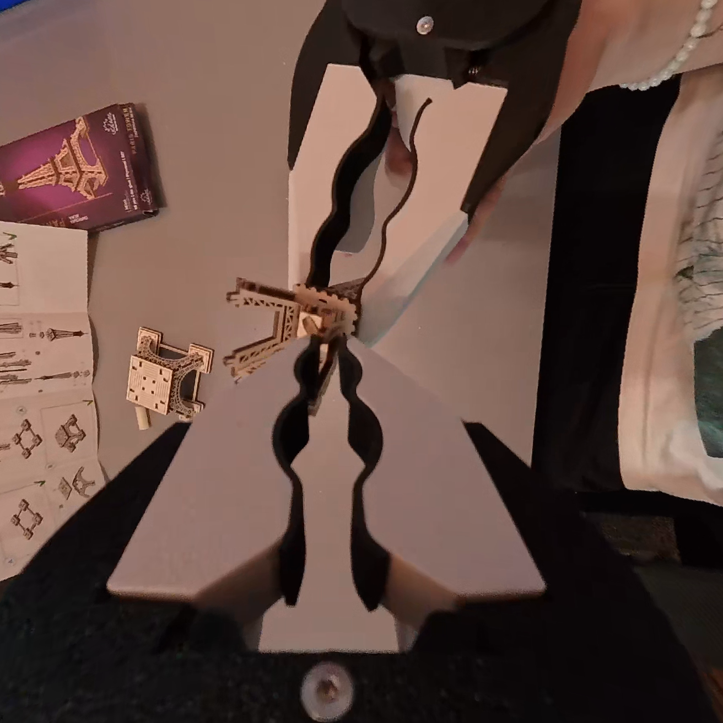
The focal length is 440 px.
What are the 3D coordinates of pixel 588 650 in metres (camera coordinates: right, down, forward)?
(0.029, 0.038, 0.058)

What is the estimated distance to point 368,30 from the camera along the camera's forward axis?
165mm

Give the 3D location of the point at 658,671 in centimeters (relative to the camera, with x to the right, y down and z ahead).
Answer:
(3.7, 3.9, 5.6)

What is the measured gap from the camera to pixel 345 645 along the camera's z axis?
0.470m

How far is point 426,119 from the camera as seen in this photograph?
0.160 meters

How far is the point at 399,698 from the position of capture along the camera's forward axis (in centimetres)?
4.8

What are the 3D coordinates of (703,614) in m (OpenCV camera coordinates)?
(0.307, 0.231, 0.414)

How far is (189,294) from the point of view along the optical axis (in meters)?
0.426

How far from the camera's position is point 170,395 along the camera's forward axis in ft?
1.345

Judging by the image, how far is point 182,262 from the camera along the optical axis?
0.421 metres

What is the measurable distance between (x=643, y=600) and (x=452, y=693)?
0.034 meters

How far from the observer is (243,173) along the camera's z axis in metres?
0.393

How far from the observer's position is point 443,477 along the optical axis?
0.275 ft
